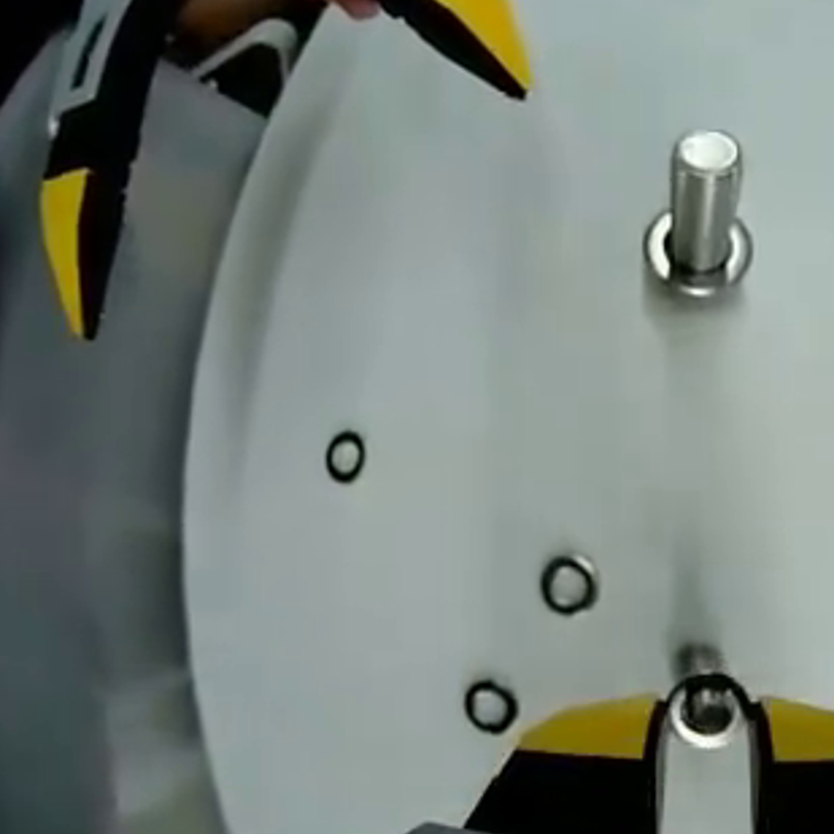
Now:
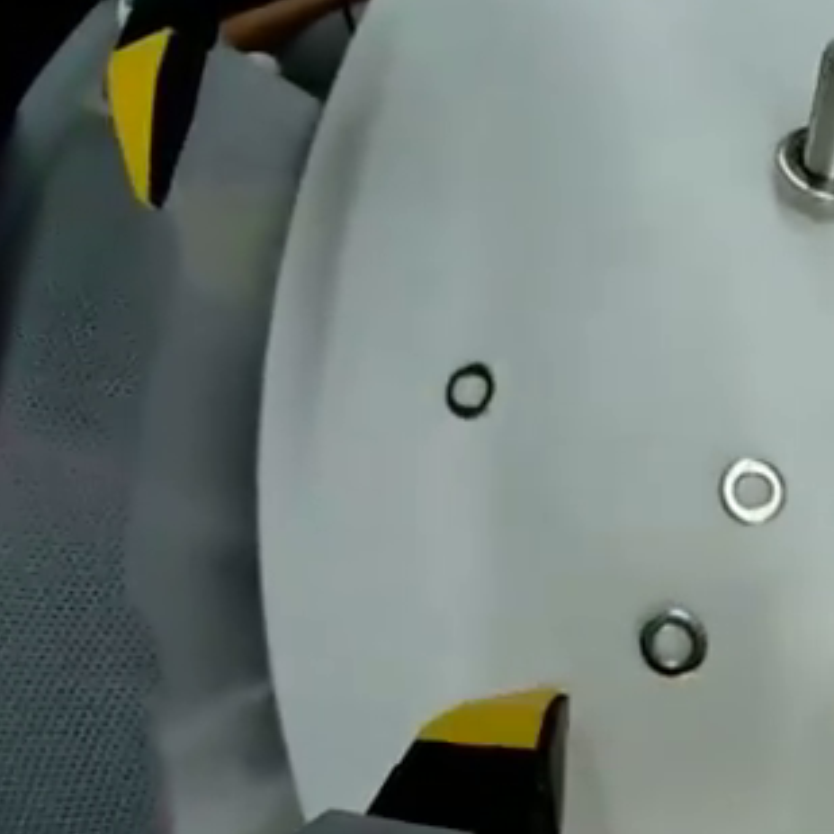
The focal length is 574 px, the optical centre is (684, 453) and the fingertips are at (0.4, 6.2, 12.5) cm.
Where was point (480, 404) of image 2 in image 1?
[352, 472]
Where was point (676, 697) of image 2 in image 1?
[497, 747]
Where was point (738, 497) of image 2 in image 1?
[555, 589]
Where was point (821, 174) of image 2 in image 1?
[687, 265]
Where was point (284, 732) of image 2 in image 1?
[196, 721]
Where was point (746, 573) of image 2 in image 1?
[557, 658]
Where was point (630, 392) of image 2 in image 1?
[474, 477]
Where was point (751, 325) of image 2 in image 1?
[594, 419]
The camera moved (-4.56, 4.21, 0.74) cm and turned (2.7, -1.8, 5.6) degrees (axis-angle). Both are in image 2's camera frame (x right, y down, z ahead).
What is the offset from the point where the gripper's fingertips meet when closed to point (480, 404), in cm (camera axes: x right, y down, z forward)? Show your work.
In image 1: (352, 472)
Lens distortion: noticeable, but triangulation still works here
Without the rotation = (352, 472) rotated by (-2.7, 1.8, -5.6) degrees = (379, 530)
Parallax in y = 530 - 404 = 126 px
Pixels from centre = 530 - 453 = 77 px
Depth = (focal length · move down - pixels from centre · move ahead) / parallax = (574 · 4.21 - 77 · 0.74) / 126 = (2416.54 - 56.98) / 126 = 2359.56 / 126 = 18.7 cm
Right of the camera ≈ -7.0 cm
Down from the camera ≈ -1.7 cm
Offset = (right, down, depth) - fingertips = (-7.0, -1.7, 18.7) - (0.4, 6.2, 12.5) = (-7.4, -7.9, 6.2) cm
Between the fingers? no
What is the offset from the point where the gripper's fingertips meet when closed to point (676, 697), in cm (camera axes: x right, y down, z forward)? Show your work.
In image 1: (497, 747)
Lens distortion: too large to triangulate
Estimated depth ≈ 15.3 cm
Right of the camera ≈ -0.3 cm
Down from the camera ≈ 7.0 cm
Offset = (right, down, depth) - fingertips = (-0.3, 7.0, 15.3) - (0.4, 6.2, 12.5) = (-0.7, 0.8, 2.8) cm
Between the fingers? no
